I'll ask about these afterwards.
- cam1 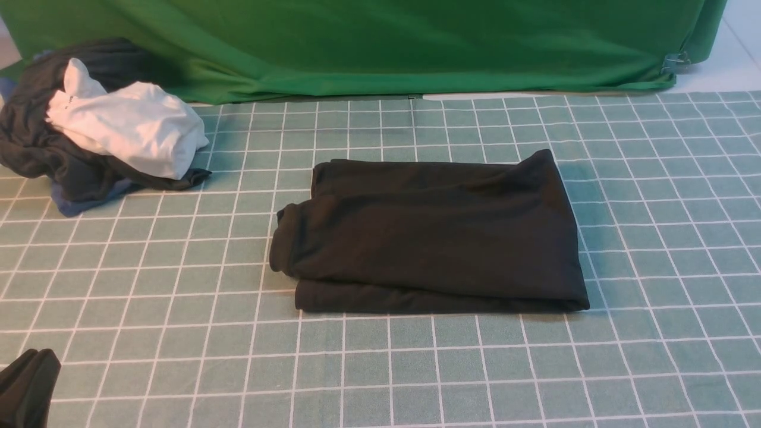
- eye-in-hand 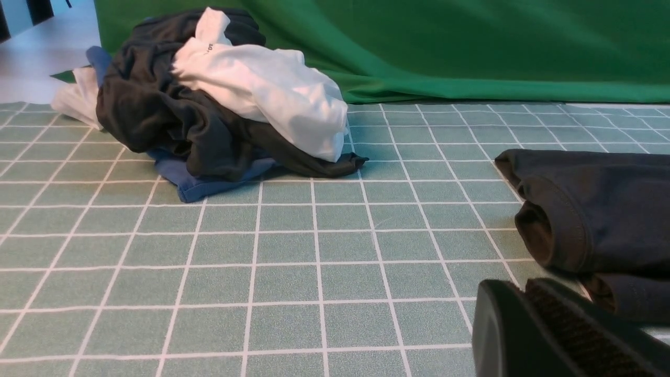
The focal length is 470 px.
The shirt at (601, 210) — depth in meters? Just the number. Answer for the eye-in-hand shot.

0.358

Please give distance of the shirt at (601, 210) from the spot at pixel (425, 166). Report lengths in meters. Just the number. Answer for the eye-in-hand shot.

0.173

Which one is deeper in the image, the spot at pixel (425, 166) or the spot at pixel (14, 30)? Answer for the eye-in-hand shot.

spot at pixel (14, 30)

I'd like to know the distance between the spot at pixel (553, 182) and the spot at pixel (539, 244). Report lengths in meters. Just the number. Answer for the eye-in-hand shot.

0.050

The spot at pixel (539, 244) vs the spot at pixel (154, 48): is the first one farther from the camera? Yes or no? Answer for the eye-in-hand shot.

no

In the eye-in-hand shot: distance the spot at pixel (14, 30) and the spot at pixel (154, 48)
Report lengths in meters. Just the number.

0.556

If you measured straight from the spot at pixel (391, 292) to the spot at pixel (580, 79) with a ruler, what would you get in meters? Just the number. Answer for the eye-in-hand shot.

0.484

